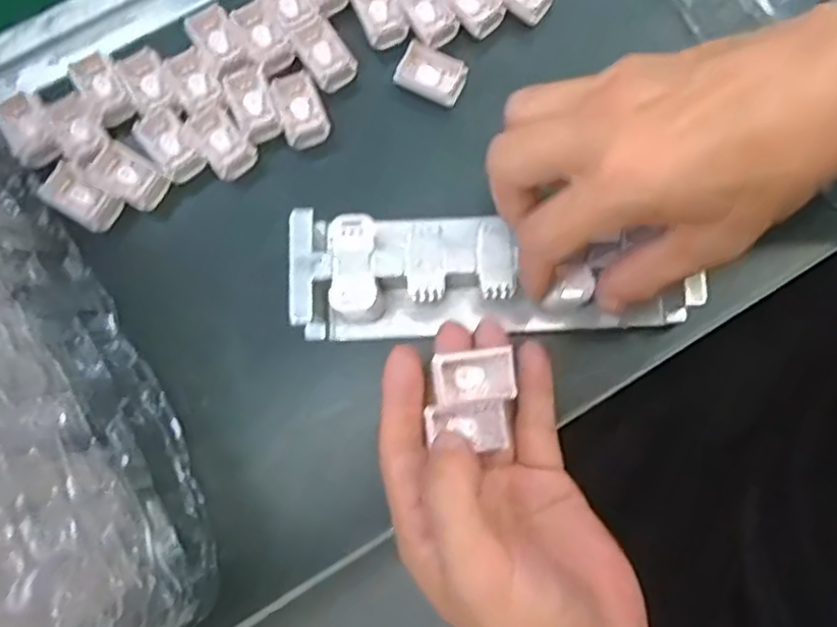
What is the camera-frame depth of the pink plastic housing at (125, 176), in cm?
35.0
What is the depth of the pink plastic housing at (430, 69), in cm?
36.4
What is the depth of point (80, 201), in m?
0.342
